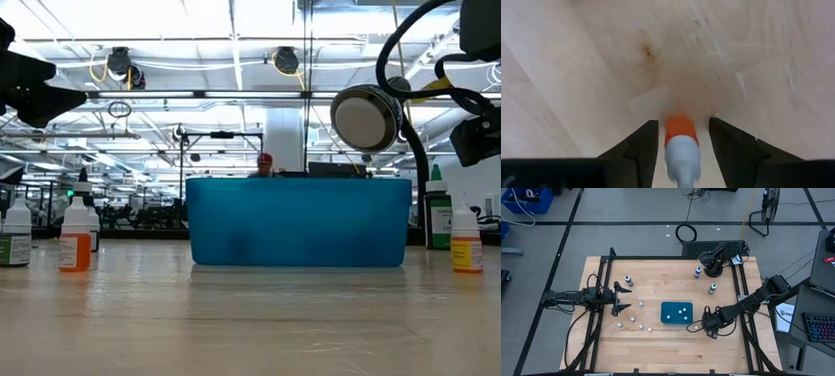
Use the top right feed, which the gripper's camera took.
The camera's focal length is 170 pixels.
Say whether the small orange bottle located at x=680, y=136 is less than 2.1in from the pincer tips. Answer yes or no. yes
